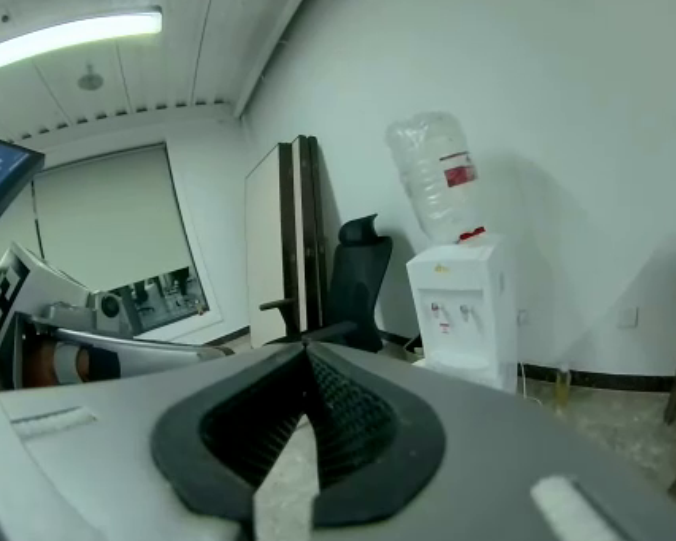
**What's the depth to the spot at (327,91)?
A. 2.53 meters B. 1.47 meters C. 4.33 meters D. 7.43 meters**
B

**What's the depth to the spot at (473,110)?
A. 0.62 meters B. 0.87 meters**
B

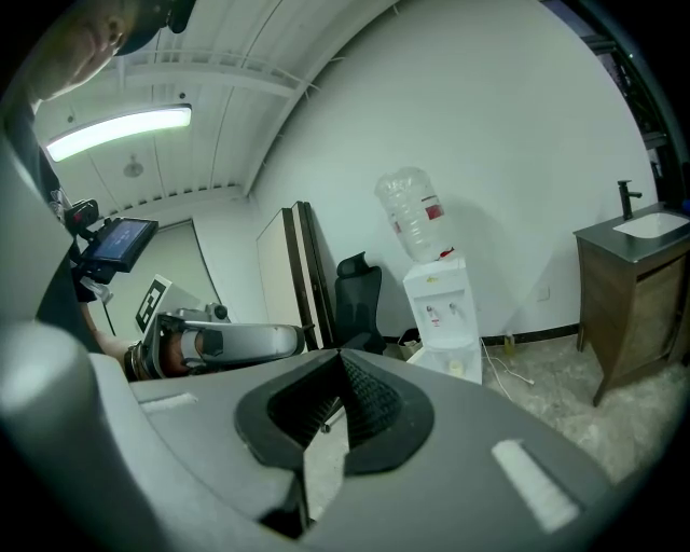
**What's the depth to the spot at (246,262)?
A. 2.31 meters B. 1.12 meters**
A

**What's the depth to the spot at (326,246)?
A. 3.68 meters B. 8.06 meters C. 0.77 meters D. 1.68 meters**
D

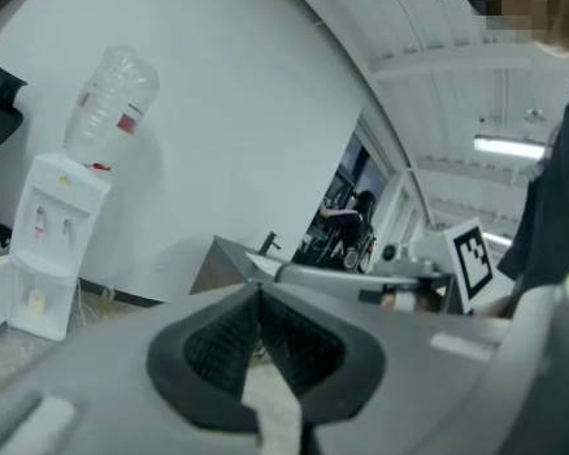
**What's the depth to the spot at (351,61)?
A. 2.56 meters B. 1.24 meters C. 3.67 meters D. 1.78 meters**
D

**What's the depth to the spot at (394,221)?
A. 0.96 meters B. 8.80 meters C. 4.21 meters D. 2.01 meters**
C

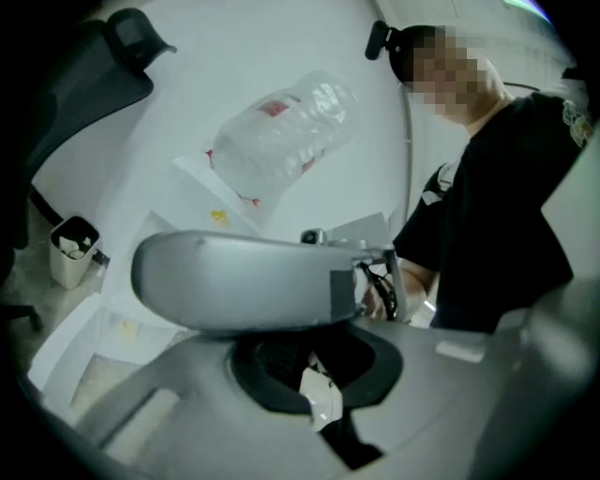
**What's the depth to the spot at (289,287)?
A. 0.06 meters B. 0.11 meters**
A

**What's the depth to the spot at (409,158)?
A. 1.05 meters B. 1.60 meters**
B

